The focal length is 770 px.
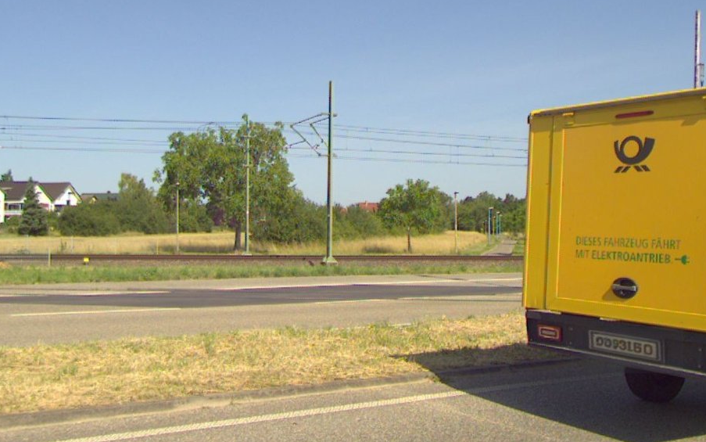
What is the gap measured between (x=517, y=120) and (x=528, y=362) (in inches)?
54.2

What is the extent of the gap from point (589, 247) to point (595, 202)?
0.78 feet

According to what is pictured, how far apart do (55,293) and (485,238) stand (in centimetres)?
1232

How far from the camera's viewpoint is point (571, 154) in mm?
4515

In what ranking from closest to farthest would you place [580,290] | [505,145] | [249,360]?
[580,290] < [505,145] < [249,360]

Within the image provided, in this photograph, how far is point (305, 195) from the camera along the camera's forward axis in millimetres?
67198

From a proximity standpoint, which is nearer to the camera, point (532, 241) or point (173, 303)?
point (532, 241)

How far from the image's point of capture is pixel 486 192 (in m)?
4.97

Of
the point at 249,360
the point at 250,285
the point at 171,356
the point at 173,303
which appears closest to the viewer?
the point at 249,360

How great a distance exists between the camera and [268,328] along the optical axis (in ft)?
32.8

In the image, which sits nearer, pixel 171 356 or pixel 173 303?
pixel 171 356

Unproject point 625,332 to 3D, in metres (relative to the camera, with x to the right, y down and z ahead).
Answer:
(1.39, 0.56, 4.22)

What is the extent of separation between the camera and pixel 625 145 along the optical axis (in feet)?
13.9

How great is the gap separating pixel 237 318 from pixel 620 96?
29.2 feet

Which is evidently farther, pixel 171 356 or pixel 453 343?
pixel 171 356

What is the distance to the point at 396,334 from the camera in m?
9.39

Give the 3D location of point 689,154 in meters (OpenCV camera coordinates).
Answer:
(1.78, -0.34, 4.39)

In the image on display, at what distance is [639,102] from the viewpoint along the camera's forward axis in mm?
4217

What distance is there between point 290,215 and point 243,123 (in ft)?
41.5

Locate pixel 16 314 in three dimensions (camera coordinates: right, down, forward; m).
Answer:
(-5.42, 1.45, 11.82)

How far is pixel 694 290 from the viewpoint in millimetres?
4459

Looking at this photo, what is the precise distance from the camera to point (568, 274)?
4.50 metres

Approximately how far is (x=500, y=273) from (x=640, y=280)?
879 millimetres
